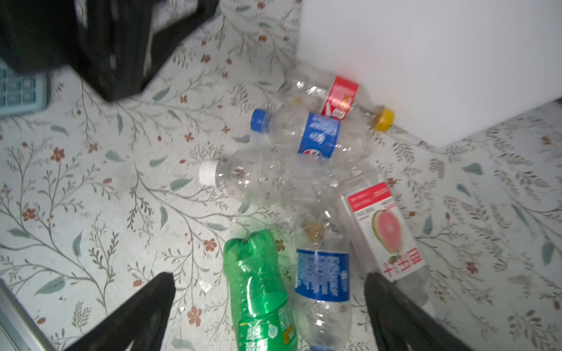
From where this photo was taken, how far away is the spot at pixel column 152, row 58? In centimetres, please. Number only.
10.3
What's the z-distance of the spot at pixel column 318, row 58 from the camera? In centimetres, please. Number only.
28.5
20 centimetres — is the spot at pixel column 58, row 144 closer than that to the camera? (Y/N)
N
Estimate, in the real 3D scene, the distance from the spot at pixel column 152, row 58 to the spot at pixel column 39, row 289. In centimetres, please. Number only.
30.6
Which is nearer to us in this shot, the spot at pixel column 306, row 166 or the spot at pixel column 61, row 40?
spot at pixel column 61, row 40
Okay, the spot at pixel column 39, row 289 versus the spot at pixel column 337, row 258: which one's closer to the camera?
spot at pixel column 337, row 258
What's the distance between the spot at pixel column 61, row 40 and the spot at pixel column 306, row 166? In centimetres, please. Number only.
19.5
